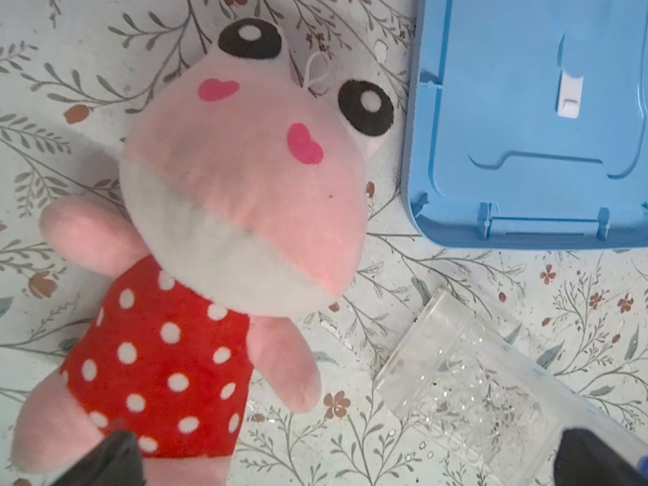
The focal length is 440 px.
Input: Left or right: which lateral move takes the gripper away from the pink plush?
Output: Right
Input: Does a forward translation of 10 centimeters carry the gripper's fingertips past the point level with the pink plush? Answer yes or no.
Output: Yes
